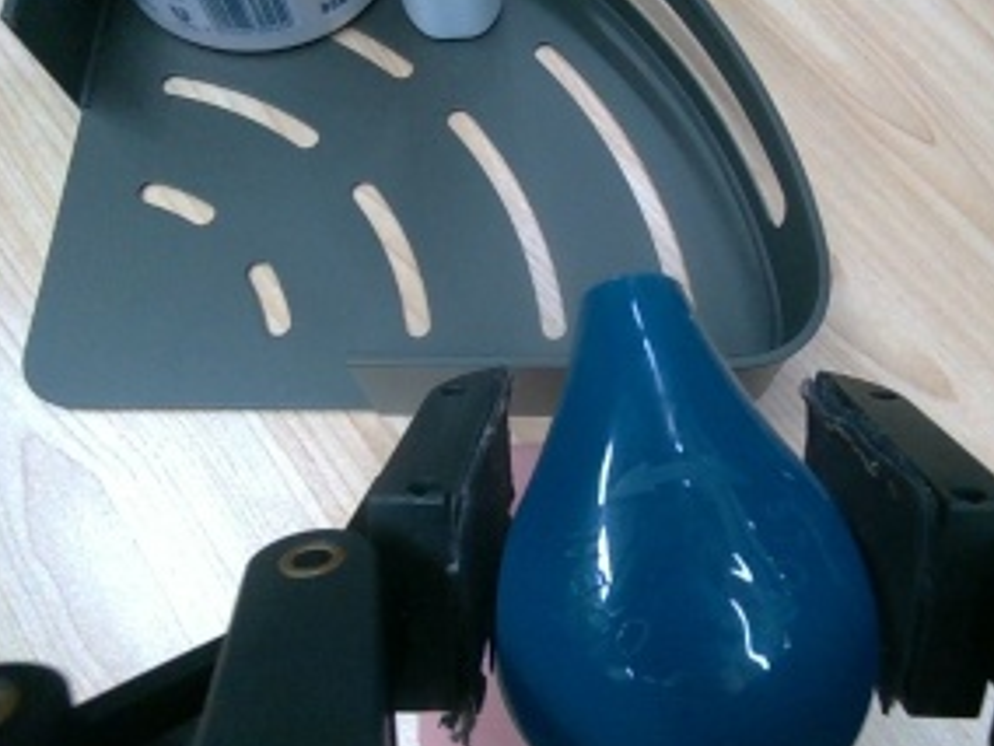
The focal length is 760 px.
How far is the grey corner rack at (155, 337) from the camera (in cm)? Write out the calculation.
Physical size ≈ 22.3 cm
Edges: (64, 196), (810, 196)
Size in pixels = 810 - 64 = 746 px
Distance from the camera = focal length × physical size / size in pixels = 760 × 22.3 / 746 = 22.7 cm
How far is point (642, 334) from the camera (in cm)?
8.3
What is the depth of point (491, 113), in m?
0.25
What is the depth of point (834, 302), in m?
0.24
